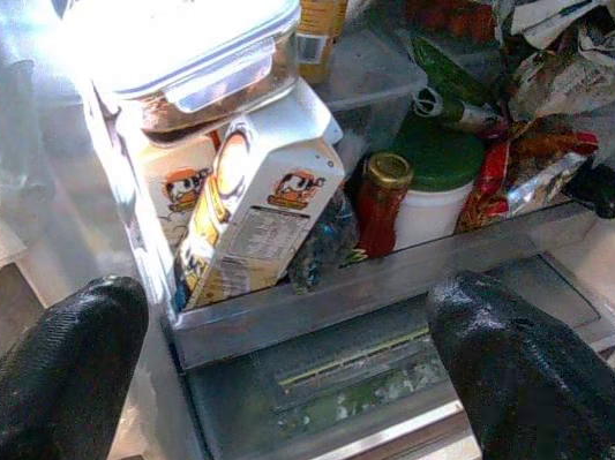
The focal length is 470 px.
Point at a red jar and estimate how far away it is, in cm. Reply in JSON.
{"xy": [385, 202], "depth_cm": 39.2}
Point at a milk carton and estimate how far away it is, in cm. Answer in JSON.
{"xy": [254, 209], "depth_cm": 33.4}
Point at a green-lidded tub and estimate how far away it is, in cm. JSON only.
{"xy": [439, 172], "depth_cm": 40.4}
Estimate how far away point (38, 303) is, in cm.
13.1
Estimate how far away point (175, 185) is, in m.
0.40
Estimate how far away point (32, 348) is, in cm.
6.9
